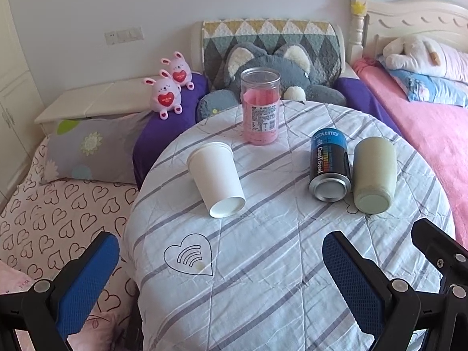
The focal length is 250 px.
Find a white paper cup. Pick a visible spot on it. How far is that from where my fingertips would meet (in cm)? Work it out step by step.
Where the fingertips would meet: pixel (218, 227), depth ≈ 13.1 cm
White paper cup: pixel (217, 180), depth ≈ 33.4 cm
Ahead = object depth - fingertip depth = 33.4 - 13.1 = 20.3 cm
Right of the fingertips ≈ -0.3 cm
Down from the fingertips ≈ -1.2 cm
Distance = √(ahead² + right² + down²) = √(20.3² + (-0.3)² + (-1.2)²) = 20.3 cm
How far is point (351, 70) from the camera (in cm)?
107.5
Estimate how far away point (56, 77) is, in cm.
149.0
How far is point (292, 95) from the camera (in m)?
0.96
